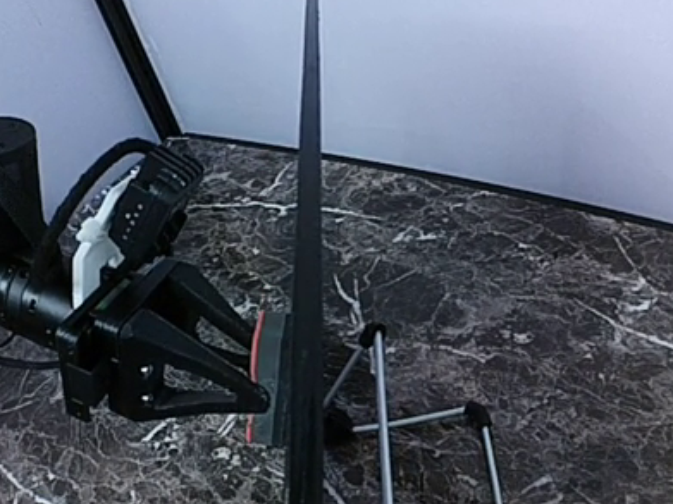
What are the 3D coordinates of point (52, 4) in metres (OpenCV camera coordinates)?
(-0.417, -0.372, 0.753)

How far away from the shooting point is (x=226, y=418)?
471 millimetres

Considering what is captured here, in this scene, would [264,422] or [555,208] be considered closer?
[264,422]

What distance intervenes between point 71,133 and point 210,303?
0.661 meters

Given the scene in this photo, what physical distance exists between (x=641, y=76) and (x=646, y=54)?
2.3 centimetres

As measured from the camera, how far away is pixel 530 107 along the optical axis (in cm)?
55.0

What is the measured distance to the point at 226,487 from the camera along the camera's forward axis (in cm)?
41.9

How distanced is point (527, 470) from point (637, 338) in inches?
5.70

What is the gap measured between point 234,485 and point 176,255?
0.320 m

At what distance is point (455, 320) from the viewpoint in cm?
49.1

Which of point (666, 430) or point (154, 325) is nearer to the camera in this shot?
point (154, 325)

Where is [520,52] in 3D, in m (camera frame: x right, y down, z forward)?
(0.175, -0.187, 0.518)

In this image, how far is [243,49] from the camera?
2.434 feet

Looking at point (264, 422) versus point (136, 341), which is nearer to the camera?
point (136, 341)

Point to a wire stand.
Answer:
(381,446)

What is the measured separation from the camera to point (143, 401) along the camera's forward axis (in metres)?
0.292

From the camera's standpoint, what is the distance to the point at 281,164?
2.479ft

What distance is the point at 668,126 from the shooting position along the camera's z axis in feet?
1.541
